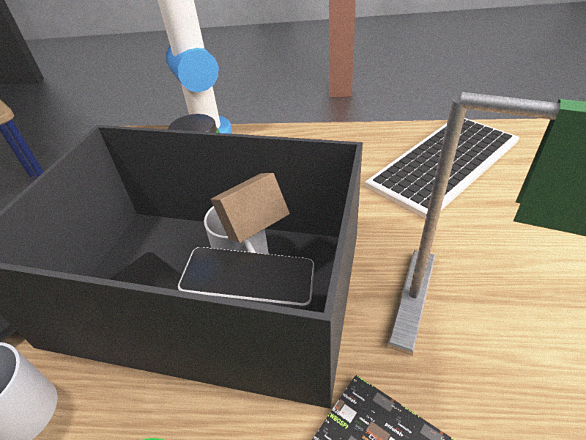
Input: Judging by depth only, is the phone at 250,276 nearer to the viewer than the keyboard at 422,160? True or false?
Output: true
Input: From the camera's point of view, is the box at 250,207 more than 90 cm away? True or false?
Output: false
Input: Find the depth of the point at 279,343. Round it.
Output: 35 cm
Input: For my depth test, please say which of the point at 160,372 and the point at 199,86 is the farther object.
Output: the point at 199,86
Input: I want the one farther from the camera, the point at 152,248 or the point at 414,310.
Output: the point at 152,248
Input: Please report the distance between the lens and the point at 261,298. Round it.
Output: 43 cm
